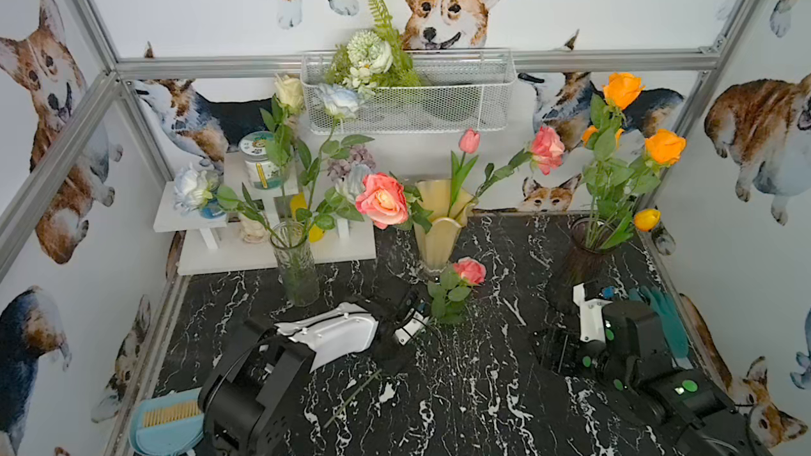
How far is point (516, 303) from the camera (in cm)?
106.8
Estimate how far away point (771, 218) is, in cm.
85.7
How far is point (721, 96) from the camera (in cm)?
98.4
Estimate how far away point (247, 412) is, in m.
0.515
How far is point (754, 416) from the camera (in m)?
0.911
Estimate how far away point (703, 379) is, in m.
0.557
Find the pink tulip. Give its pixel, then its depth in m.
(468, 141), 0.905 m
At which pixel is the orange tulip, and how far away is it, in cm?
(645, 220), 80.7 cm
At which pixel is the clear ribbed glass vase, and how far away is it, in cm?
(301, 283), 101.1 cm
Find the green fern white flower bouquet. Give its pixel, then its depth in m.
(375, 58), 0.789 m
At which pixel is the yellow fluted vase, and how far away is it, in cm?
(438, 245), 100.7 cm
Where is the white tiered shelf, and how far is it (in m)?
(262, 218), 0.916 m
